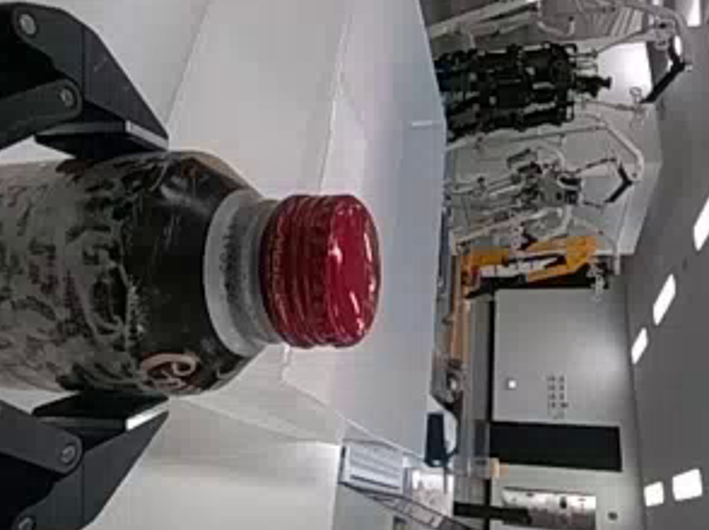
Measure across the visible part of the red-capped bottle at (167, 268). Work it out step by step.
Real size ≈ 5.9 cm
Endpoints: (167, 155), (167, 393)
Size in the image = 393 - 155 = 238 px
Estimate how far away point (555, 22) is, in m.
3.37
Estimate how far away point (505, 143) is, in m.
4.31
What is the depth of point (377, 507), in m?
0.92
